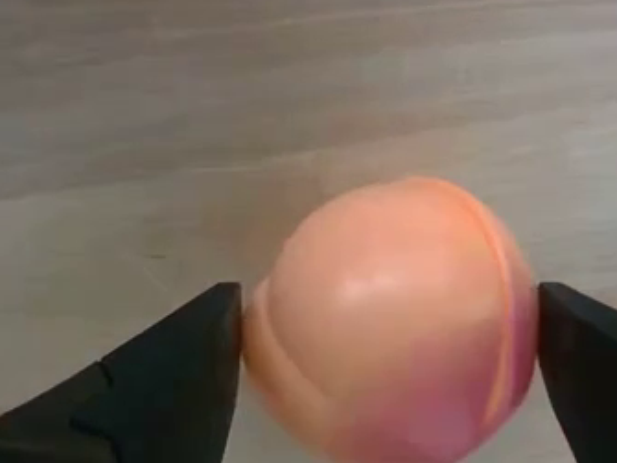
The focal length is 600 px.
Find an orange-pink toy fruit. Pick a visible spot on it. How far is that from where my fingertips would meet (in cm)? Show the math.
Where the fingertips would meet: pixel (403, 311), depth ≈ 10.9 cm
Orange-pink toy fruit: pixel (393, 318), depth ≈ 9.4 cm
Forward = object depth - fingertip depth = 9.4 - 10.9 = -1.5 cm
Right of the fingertips ≈ -0.3 cm
Down from the fingertips ≈ -0.1 cm
Distance = sqrt(forward^2 + right^2 + down^2) = sqrt((-1.5)^2 + (-0.3)^2 + (-0.1)^2) = 1.5 cm
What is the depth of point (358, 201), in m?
0.109
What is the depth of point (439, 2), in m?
0.122
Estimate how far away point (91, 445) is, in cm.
5.4
